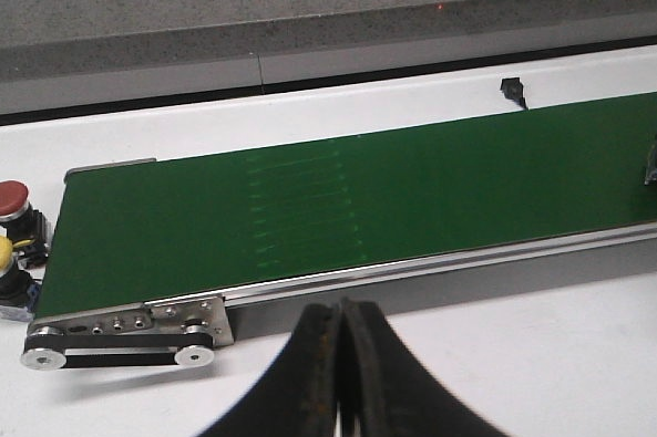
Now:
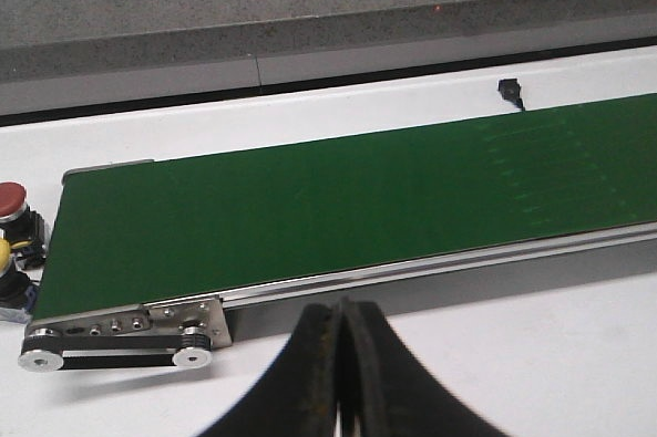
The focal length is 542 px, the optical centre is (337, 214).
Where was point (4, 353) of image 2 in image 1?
[6, 351]
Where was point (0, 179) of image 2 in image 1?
[2, 178]
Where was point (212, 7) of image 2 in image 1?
[214, 6]
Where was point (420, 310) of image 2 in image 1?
[422, 309]
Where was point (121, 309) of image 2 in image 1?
[123, 307]
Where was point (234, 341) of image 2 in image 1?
[236, 340]
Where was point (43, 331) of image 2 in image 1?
[46, 329]
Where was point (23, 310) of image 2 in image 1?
[26, 308]
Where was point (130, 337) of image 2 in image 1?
[132, 336]
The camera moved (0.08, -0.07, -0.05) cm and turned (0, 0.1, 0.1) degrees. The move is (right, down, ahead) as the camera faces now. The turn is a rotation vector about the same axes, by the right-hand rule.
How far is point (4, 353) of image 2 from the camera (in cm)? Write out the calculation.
Same point in image 1: (6, 351)
Lens distortion: small
With the camera's turn undone = (6, 351) rotated by (0, -0.1, -0.1) degrees = (5, 352)
Disparity in x = 5 - 4 = 1 px, too small to triangulate
Estimated depth: about 43.6 cm
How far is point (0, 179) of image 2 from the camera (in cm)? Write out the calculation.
Same point in image 1: (2, 178)
Lens distortion: small
With the camera's turn undone = (2, 178) rotated by (0, -0.1, -0.1) degrees = (1, 179)
Disparity in x = 1 - 0 = 1 px, too small to triangulate
Estimated depth: about 57.1 cm
